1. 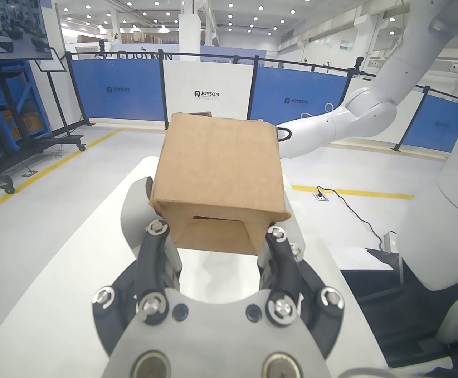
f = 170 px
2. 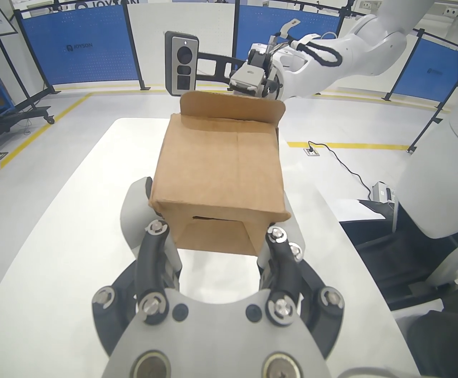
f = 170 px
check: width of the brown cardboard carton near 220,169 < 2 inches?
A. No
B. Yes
A. No

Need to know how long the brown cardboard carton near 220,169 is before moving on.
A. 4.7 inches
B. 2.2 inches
A. 4.7 inches

